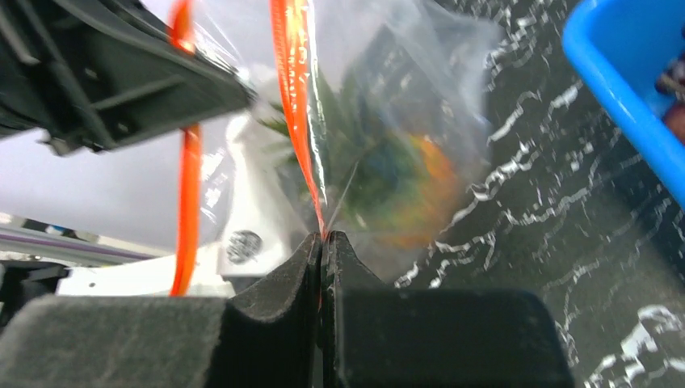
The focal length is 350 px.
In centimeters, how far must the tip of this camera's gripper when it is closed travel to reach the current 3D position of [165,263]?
35.0

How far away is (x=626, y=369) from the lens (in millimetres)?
280

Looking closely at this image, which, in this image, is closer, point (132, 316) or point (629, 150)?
point (132, 316)

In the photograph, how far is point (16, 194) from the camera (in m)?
0.573

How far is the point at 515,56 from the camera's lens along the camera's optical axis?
1.453ft

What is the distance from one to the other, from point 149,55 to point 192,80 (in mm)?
24

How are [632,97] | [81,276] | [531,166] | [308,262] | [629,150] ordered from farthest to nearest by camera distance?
1. [81,276]
2. [531,166]
3. [629,150]
4. [632,97]
5. [308,262]

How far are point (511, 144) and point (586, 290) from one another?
175mm

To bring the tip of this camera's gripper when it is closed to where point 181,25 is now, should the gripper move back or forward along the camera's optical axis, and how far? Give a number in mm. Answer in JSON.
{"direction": "forward", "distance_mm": 30}

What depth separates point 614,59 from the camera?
29.1cm

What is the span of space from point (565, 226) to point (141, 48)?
37.5 centimetres

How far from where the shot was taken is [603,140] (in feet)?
1.133

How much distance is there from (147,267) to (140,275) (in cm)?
1.1

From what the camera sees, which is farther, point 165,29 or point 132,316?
point 165,29

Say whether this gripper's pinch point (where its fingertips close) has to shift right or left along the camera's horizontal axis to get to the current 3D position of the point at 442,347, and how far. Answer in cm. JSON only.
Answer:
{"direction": "right", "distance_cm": 1.7}

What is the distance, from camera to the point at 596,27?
0.273 m

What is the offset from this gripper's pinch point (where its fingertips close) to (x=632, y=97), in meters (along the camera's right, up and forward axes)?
(0.199, 0.083, 0.079)

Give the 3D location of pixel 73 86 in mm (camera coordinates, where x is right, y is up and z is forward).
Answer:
(-137, 57, 176)

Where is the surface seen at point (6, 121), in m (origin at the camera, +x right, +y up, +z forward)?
(-0.198, 0.045, 0.204)

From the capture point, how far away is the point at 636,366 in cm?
27.6

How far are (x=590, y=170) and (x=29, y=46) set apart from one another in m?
0.435

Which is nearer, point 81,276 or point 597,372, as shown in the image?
point 597,372

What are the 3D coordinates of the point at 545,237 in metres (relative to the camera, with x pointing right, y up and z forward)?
(0.204, -0.040, 0.350)

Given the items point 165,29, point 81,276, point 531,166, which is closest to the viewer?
point 165,29

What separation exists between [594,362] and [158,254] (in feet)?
2.554

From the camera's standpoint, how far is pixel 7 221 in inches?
23.35

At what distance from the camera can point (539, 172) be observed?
1.236 ft
